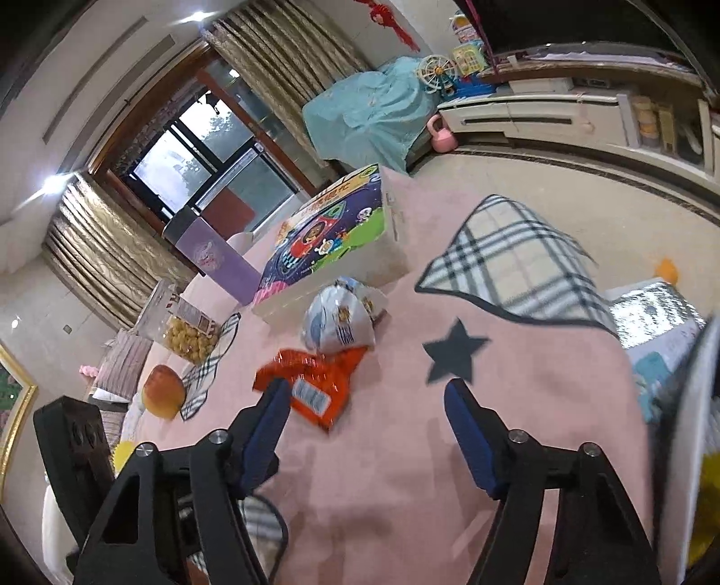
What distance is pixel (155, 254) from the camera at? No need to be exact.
About 198 cm
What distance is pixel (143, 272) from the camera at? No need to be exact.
About 197 cm
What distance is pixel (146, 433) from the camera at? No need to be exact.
About 43 cm
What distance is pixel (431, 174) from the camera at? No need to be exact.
About 147 cm
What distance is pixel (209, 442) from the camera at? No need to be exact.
About 7 cm
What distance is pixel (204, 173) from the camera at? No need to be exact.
About 301 cm
